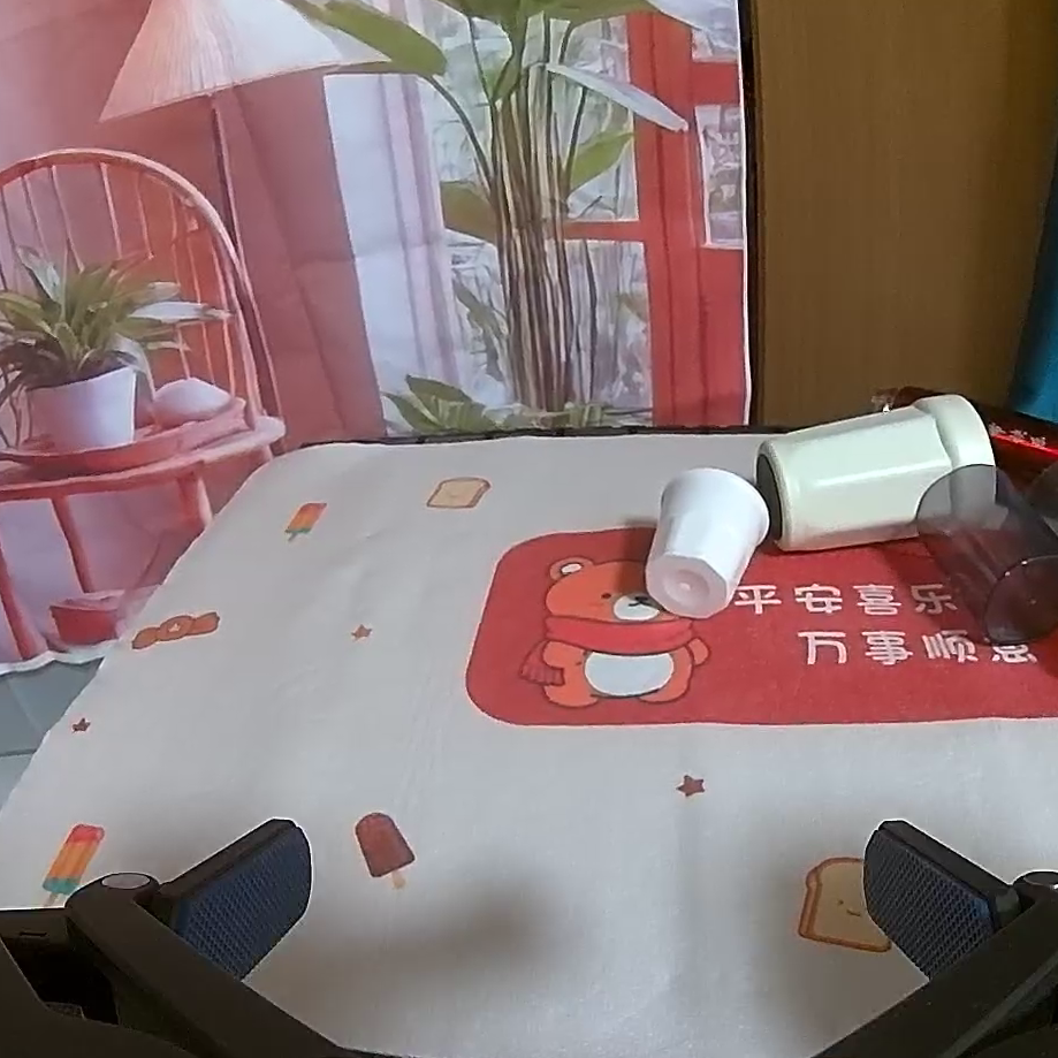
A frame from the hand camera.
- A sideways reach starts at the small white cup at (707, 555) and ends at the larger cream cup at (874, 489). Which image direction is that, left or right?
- Right
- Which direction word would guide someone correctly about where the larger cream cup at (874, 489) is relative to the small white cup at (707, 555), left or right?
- Right
